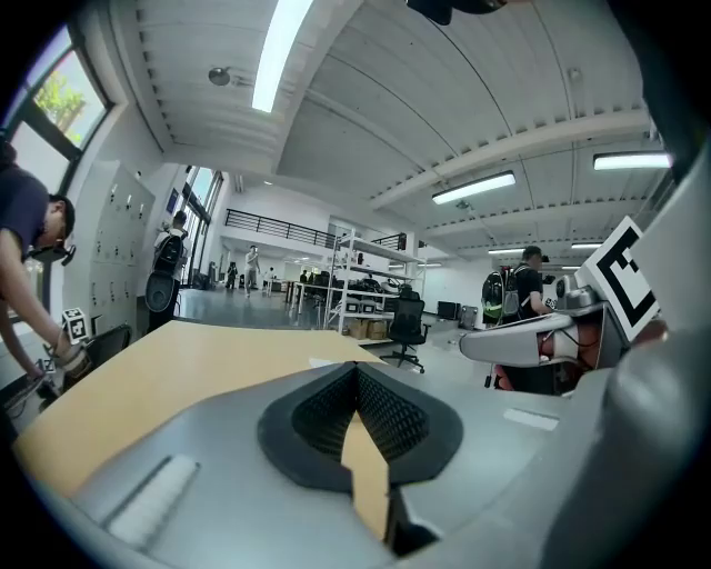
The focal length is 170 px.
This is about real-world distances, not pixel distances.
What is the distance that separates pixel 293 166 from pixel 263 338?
2563 mm

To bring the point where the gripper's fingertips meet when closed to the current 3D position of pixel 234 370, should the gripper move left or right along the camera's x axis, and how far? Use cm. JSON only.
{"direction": "left", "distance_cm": 38.6}

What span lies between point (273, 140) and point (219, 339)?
2.40 meters

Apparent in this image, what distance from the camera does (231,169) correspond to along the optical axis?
184.2cm

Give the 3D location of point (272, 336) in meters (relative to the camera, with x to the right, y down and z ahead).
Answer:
(-0.436, 0.277, 0.799)

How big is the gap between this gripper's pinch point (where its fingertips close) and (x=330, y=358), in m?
0.61

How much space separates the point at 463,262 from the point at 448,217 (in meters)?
2.92

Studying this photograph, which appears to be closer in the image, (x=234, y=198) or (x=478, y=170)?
(x=478, y=170)

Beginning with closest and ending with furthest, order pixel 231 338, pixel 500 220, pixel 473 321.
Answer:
pixel 231 338
pixel 500 220
pixel 473 321

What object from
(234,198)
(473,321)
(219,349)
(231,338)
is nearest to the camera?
(219,349)

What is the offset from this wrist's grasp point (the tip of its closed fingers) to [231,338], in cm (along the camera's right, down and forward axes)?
(-58.1, 20.1, 53.5)

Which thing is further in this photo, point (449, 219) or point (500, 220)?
point (449, 219)

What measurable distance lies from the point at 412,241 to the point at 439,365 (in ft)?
9.12

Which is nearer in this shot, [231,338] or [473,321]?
[231,338]

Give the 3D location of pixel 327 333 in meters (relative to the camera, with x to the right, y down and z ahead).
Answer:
(-0.183, 0.318, 1.012)

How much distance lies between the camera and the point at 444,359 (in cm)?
258.9

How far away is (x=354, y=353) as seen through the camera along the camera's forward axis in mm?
731

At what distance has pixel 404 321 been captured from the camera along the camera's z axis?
2437 mm

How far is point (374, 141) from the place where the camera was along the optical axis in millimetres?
1644

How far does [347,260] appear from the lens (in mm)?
2466

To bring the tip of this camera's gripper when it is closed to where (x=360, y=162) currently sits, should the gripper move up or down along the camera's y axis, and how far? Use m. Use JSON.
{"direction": "up", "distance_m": 1.746}

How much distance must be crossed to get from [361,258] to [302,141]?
187.9cm

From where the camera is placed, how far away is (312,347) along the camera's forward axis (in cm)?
75.0

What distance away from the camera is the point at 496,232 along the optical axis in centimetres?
332.2

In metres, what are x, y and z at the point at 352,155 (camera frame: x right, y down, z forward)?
(-0.050, -1.713, 1.920)

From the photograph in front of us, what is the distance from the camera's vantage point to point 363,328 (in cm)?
272.5

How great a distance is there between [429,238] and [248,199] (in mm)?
5320
